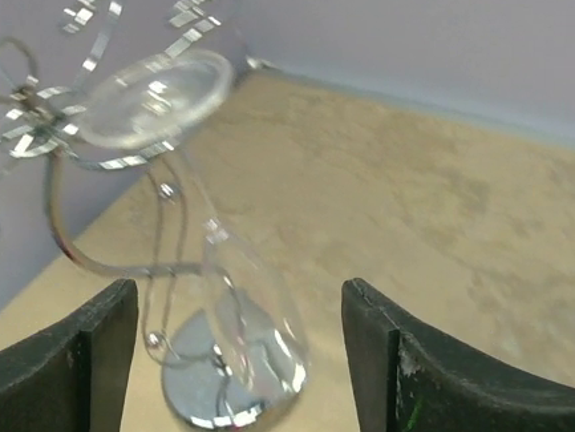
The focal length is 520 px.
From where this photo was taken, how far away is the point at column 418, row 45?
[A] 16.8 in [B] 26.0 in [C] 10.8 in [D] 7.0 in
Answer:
B
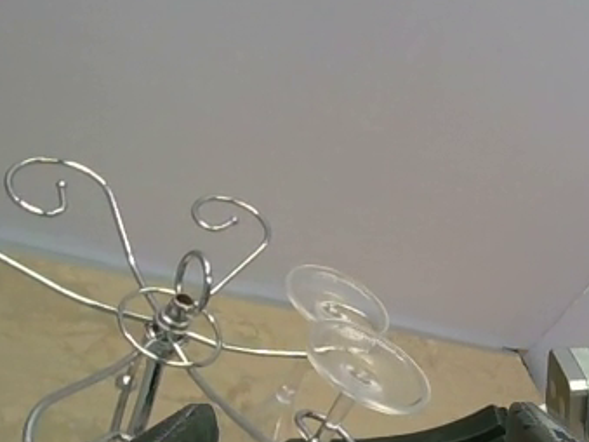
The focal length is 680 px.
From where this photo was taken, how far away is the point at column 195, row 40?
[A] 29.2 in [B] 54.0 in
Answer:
A
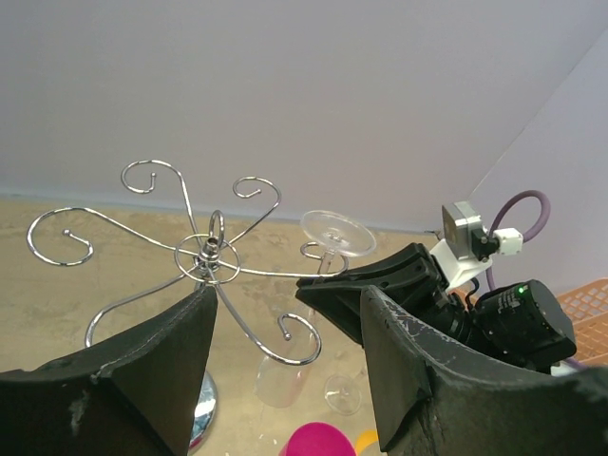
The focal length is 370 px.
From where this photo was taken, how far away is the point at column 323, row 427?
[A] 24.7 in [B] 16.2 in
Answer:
B
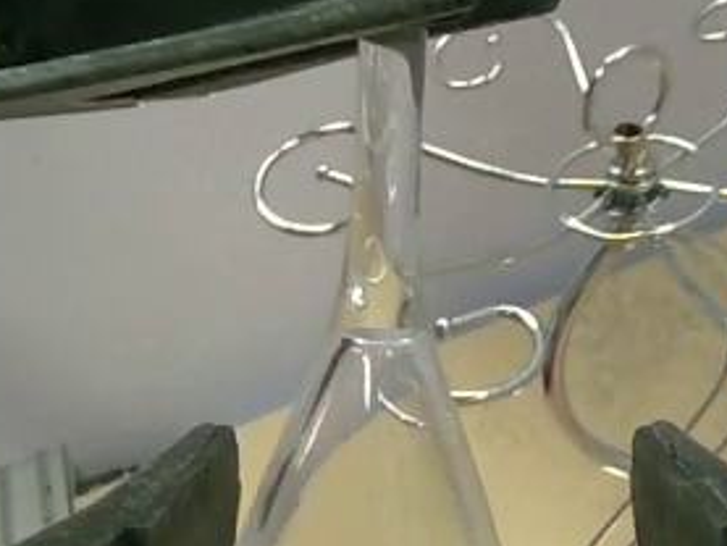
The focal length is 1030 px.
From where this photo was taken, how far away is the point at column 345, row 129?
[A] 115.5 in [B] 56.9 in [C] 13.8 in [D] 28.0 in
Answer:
D
